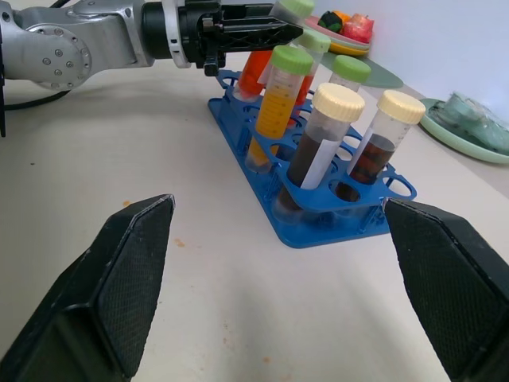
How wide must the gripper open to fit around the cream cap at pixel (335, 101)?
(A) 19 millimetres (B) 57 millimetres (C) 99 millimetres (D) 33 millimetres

D

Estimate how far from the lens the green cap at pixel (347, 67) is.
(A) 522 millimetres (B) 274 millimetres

B

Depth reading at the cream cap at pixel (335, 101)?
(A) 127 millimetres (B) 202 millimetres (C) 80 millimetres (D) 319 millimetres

B

